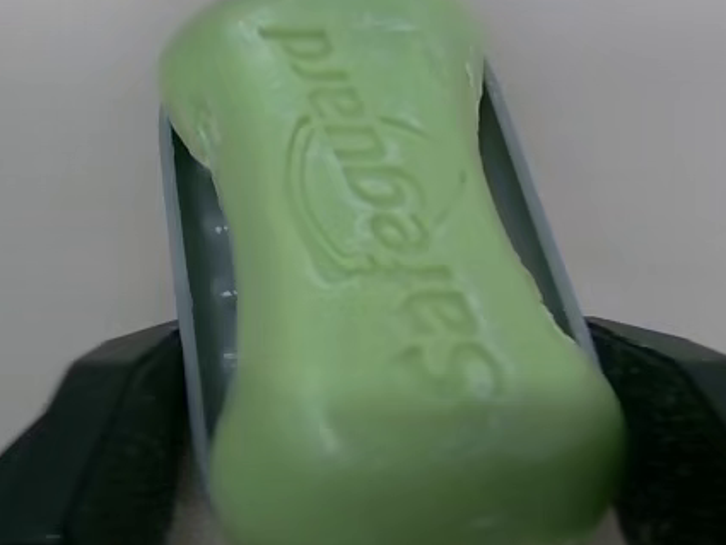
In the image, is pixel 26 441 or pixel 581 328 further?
pixel 581 328

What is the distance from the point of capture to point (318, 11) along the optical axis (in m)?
0.091

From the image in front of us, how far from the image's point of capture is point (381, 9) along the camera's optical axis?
9.4 centimetres

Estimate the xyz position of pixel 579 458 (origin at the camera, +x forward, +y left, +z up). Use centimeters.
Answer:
(7.3, -2.3, -2.0)

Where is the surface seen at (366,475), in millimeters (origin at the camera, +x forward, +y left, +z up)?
(66, 0, -20)

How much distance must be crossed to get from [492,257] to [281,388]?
0.029 m

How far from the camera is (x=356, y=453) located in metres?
0.066

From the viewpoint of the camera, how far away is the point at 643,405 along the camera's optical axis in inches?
3.11

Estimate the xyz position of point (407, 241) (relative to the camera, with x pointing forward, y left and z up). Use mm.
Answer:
(76, -5, 3)

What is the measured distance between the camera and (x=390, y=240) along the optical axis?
0.076 meters

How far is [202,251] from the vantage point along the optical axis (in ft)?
0.317

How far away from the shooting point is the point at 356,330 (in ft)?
0.234

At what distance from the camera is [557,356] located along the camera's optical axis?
0.076 meters

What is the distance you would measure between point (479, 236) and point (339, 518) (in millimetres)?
36

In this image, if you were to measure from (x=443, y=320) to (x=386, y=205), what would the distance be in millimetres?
15

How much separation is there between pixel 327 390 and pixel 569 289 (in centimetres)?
4.4

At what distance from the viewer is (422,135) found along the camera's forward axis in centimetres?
8.6

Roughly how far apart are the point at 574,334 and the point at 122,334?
0.066 m

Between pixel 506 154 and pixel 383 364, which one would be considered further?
pixel 506 154

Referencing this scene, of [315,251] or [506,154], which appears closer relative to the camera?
[315,251]
